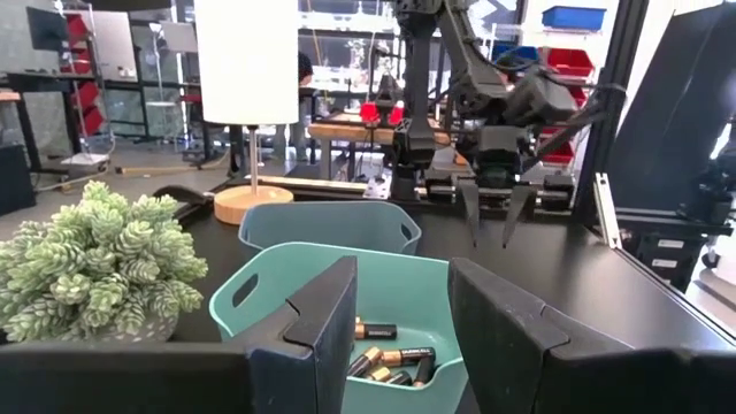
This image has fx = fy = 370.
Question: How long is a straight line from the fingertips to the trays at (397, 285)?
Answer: Approx. 11.3 inches.

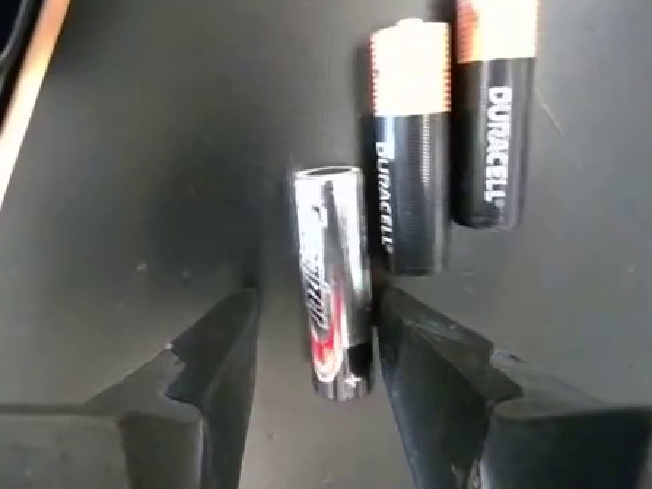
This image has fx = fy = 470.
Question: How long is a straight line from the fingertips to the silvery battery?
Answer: Approx. 0.4 inches.

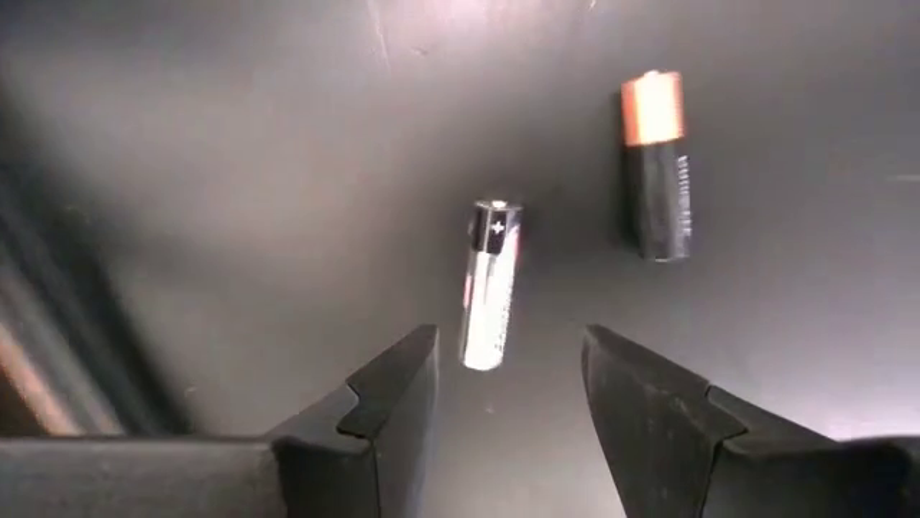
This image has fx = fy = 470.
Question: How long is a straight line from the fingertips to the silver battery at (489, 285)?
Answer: Approx. 2.0 inches.

